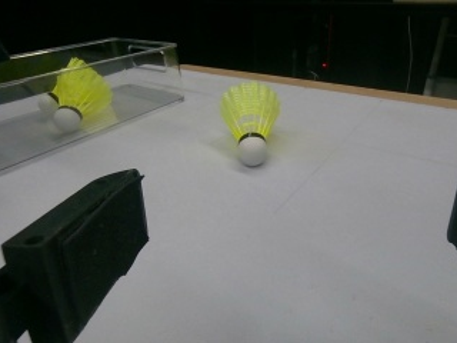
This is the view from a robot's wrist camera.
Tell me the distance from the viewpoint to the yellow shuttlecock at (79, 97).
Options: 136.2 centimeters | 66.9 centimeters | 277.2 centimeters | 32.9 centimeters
32.9 centimeters

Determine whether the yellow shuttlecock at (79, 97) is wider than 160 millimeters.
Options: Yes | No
No

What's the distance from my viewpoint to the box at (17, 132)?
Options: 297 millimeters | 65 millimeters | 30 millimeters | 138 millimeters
297 millimeters

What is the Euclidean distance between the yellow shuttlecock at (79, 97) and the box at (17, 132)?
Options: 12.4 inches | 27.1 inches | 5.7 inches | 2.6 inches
2.6 inches

